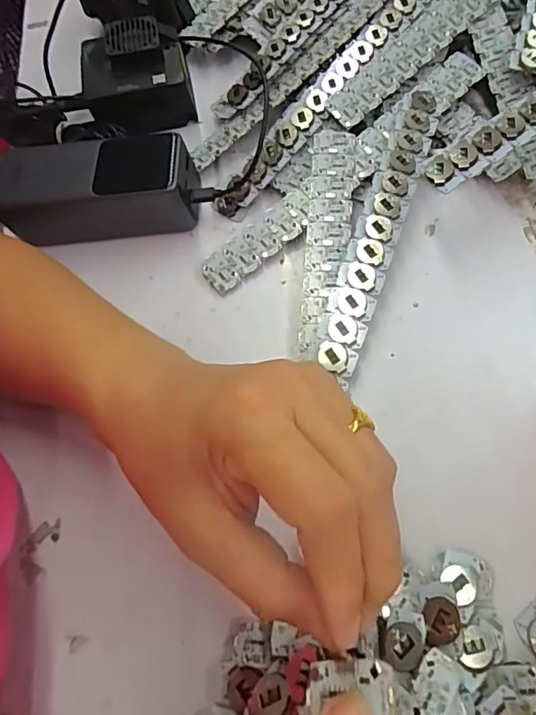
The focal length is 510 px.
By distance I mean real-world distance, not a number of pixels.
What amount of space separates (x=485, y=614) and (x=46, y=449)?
261 mm

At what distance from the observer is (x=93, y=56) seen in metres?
0.398

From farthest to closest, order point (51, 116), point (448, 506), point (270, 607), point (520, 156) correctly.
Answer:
point (51, 116) > point (520, 156) > point (448, 506) > point (270, 607)

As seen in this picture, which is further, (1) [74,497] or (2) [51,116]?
(2) [51,116]

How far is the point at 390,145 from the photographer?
335mm

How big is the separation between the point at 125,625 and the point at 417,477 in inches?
6.64

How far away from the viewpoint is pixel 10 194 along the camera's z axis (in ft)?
1.151

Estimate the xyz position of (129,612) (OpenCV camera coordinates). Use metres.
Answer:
(-0.067, 0.126, 0.303)

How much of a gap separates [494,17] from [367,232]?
20.2cm

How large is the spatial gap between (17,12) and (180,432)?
0.730 metres

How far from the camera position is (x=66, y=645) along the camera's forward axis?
30.4 centimetres

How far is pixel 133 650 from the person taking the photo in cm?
29.7

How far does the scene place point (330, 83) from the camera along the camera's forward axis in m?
0.359

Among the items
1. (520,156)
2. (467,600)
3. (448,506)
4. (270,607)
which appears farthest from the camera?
(520,156)

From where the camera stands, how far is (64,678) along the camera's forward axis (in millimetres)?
298

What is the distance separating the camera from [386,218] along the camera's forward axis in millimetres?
321

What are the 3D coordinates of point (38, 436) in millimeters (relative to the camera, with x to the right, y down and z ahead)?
(-135, 42, 345)

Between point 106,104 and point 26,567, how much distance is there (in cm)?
31.2

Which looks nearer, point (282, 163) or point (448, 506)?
point (448, 506)

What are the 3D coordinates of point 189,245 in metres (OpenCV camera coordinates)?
(-0.054, -0.085, 0.372)

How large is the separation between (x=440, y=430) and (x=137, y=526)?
0.179m

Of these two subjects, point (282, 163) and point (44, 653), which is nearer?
point (44, 653)

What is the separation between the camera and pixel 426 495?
0.289 meters
